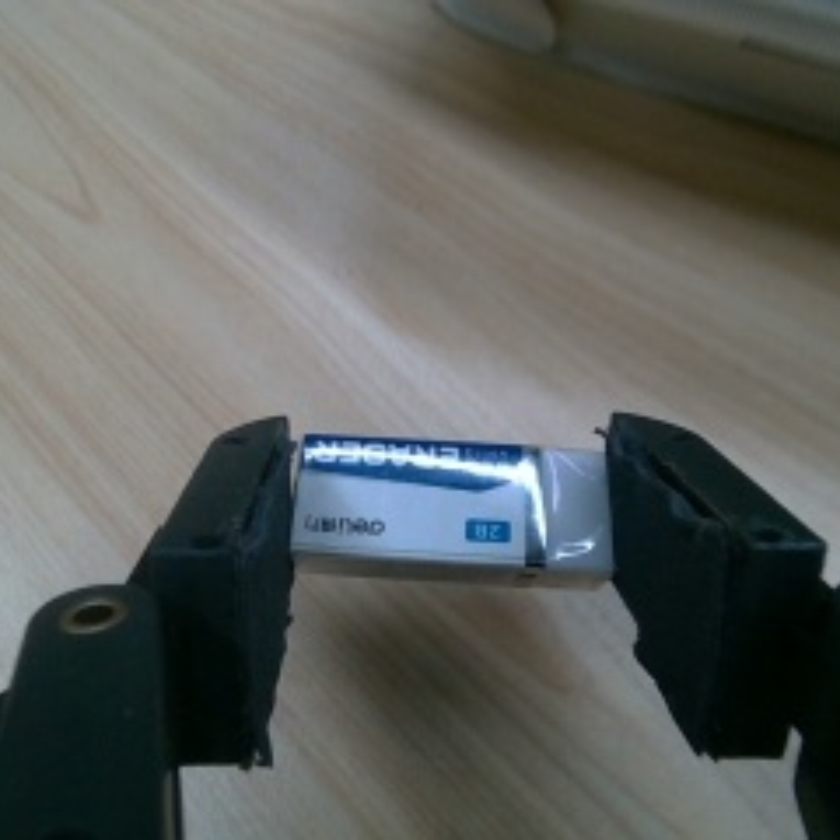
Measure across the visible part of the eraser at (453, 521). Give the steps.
Physical span ≈ 1.7 cm
Endpoints: (451, 578), (458, 442)
Apparent span = √((458 - 451)² + (578 - 442)²) = 136 px
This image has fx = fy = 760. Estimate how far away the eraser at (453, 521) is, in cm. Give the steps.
Depth = focal length × physical span / apparent span = 760 × 1.7 / 136 = 9.5 cm
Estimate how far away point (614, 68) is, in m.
0.184
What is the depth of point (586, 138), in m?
0.179
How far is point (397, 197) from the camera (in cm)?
17.1
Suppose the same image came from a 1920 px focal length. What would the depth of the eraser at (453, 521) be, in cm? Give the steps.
Depth = focal length × physical span / apparent span = 1920 × 1.7 / 136 = 24.0 cm
